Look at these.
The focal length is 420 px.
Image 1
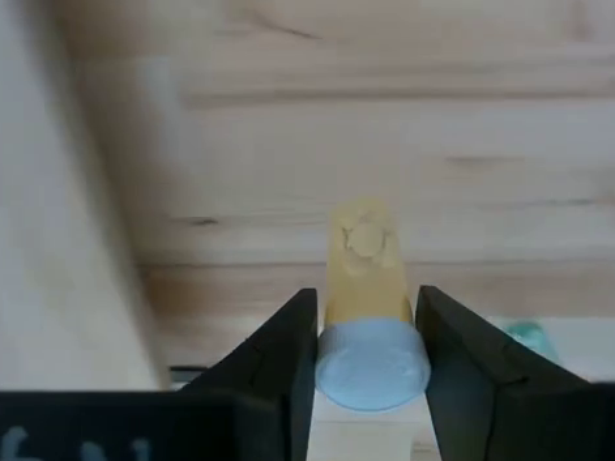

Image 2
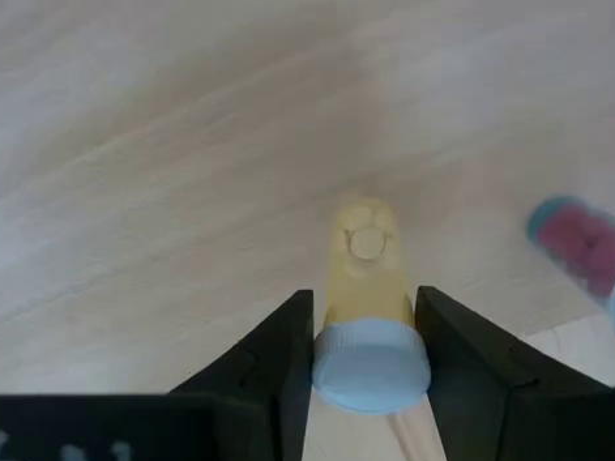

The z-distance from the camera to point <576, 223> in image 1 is 191 millimetres.
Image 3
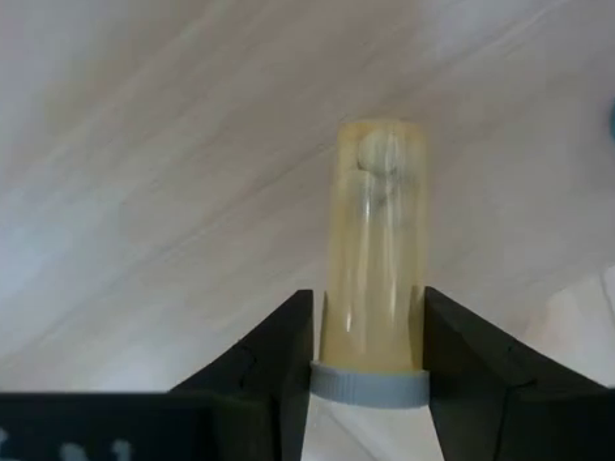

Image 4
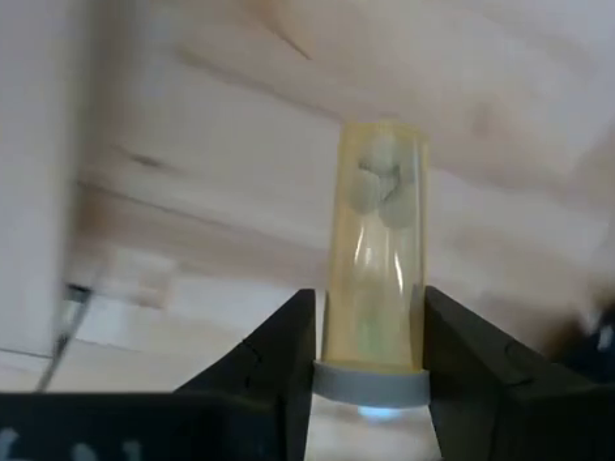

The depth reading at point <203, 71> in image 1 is 165 millimetres.
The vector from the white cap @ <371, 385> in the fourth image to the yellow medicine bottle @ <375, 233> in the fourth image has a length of 32 millimetres.
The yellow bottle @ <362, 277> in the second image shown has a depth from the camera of 103 millimetres.
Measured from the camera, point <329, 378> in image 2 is 88 millimetres away.
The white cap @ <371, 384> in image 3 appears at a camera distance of 82 millimetres.
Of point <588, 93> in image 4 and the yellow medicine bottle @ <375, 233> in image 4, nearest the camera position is the yellow medicine bottle @ <375, 233> in image 4.
